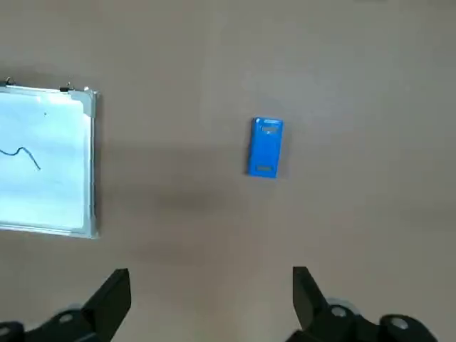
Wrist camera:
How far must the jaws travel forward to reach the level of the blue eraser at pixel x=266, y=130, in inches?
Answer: 14.1
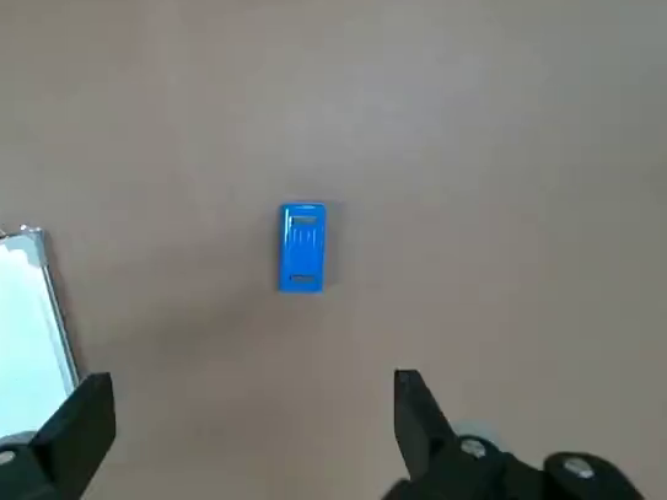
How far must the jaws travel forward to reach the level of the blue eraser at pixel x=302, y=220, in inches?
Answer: 16.7
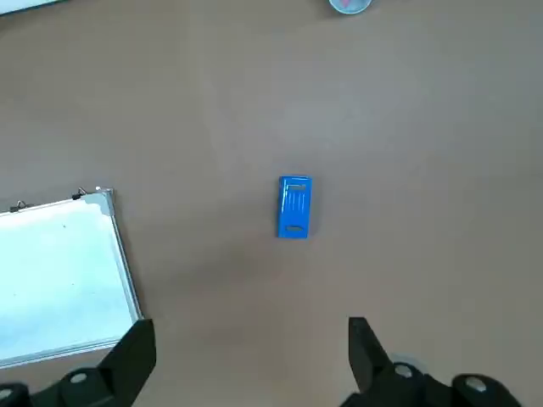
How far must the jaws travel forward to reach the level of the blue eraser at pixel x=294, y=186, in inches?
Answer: 16.6
